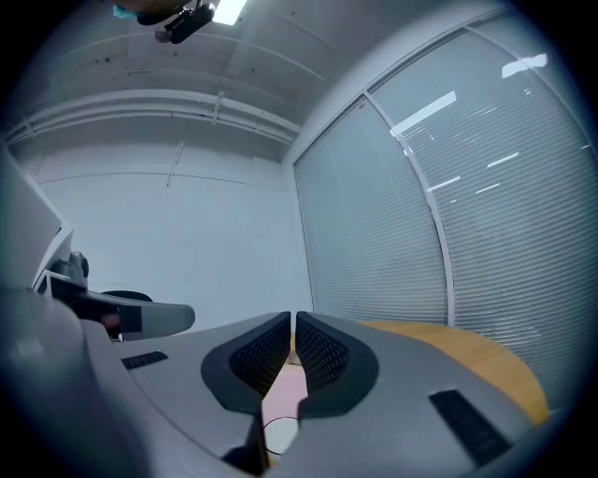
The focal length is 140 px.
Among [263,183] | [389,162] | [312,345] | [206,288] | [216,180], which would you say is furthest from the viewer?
[263,183]

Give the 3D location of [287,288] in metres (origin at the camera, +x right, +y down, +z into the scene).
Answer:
(-0.113, 0.465, 1.302)

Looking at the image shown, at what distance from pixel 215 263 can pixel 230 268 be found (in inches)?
5.24

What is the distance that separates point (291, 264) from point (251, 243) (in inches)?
17.33

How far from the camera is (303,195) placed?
4.699 feet

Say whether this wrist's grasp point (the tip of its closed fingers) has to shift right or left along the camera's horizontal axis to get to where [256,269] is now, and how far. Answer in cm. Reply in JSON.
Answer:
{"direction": "left", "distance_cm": 38.2}

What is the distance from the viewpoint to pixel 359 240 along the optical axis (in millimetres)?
902

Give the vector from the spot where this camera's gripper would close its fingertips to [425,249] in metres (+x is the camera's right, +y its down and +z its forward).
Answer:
(0.633, -0.007, 0.454)

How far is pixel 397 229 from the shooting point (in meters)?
0.688

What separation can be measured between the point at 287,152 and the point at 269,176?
431mm

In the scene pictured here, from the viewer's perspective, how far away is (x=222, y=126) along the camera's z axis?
59.86 inches

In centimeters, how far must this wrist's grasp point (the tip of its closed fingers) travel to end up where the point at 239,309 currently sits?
120.1

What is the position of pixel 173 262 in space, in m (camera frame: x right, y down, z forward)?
(-1.010, 0.180, 0.903)

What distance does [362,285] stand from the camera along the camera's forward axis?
86.5 cm

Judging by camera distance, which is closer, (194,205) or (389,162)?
(389,162)

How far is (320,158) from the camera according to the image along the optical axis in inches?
47.47

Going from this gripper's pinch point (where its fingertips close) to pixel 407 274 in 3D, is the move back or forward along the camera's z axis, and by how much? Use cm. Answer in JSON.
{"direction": "forward", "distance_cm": 52.4}

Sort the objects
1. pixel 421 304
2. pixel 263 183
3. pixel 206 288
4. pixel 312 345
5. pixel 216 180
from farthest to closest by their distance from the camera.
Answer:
pixel 263 183 > pixel 216 180 > pixel 206 288 > pixel 421 304 > pixel 312 345

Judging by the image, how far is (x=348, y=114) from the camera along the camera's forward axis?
35.59 inches

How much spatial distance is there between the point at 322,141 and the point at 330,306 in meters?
1.491

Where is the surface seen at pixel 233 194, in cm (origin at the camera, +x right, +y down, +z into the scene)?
(-67.8, -47.1, 133.3)

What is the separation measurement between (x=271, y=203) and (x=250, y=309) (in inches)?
43.16

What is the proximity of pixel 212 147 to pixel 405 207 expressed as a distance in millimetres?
2000

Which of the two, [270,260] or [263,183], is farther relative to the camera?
[263,183]

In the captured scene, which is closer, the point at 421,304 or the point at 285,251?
the point at 421,304

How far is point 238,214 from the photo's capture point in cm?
130.9

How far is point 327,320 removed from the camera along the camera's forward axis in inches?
3.54
